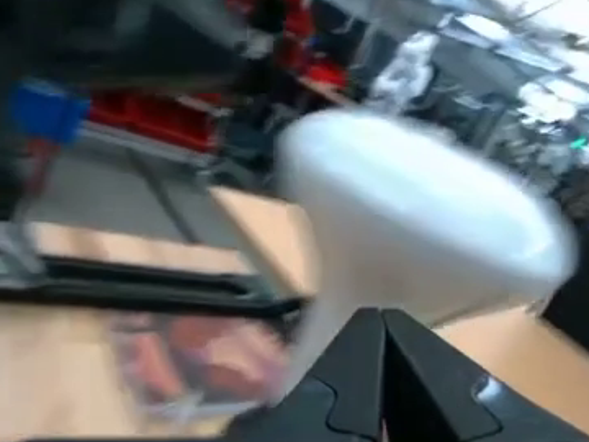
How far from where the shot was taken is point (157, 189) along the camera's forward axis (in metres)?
3.196

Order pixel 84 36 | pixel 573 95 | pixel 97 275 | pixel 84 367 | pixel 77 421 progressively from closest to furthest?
pixel 84 36, pixel 77 421, pixel 84 367, pixel 97 275, pixel 573 95

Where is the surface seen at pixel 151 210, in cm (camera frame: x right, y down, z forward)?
(-75.7, -5.5, 287.7)

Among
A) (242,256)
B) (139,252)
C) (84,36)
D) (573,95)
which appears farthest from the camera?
(573,95)

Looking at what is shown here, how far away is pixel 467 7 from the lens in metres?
4.745

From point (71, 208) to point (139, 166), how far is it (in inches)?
36.94

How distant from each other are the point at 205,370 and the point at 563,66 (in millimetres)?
4935

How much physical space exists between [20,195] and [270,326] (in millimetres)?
321

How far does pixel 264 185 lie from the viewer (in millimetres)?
3797

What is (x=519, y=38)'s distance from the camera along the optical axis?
468.4 cm

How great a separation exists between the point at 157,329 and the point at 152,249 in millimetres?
187

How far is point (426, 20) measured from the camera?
483.9 cm

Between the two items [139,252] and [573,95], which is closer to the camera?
[139,252]

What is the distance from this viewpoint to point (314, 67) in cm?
384.0

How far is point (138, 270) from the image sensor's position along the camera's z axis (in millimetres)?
635

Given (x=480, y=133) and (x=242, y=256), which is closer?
(x=242, y=256)

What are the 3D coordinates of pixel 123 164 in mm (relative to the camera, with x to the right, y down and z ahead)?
(-1042, -345, 3325)

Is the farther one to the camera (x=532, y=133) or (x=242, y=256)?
(x=532, y=133)

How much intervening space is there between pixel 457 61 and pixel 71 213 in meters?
3.787

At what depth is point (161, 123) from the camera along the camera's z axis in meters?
3.225

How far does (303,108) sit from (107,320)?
10.916ft

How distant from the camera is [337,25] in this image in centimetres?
424.2

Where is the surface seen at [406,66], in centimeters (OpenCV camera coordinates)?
(66.9, -91.7, 312.4)
